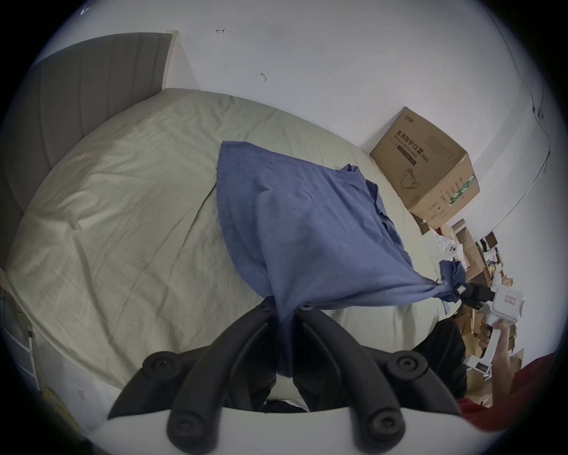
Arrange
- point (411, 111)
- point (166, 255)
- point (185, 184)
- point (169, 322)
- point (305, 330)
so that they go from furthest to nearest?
point (411, 111) → point (185, 184) → point (166, 255) → point (169, 322) → point (305, 330)

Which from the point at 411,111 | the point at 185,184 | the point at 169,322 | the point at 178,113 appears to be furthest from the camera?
the point at 411,111

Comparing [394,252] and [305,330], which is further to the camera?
[394,252]

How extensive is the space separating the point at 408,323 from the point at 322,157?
63.0cm

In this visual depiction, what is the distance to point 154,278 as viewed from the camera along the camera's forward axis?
0.176 meters

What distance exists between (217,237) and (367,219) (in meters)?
0.381

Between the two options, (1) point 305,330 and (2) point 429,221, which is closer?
(1) point 305,330

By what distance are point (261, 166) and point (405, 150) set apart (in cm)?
100.7

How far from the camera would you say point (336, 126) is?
97.0cm

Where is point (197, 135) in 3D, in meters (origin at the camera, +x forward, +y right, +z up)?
(0.391, -0.248, 0.265)

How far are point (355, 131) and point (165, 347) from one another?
1.358m

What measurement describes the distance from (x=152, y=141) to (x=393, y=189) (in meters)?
1.168

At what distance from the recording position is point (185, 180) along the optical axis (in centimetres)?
29.0

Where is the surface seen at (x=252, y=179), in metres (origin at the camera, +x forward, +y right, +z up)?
(0.340, -0.066, 0.104)

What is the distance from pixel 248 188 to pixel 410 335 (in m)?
0.530

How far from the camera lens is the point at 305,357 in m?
0.073

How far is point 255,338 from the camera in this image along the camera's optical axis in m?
0.065

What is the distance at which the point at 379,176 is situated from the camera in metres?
0.853

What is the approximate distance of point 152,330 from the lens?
0.454ft

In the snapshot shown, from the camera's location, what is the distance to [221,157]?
0.365 meters

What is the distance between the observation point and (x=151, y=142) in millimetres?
310

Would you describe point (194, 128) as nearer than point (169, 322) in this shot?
No

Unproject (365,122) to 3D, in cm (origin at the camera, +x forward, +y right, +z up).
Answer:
(93.2, 56.9, 73.8)
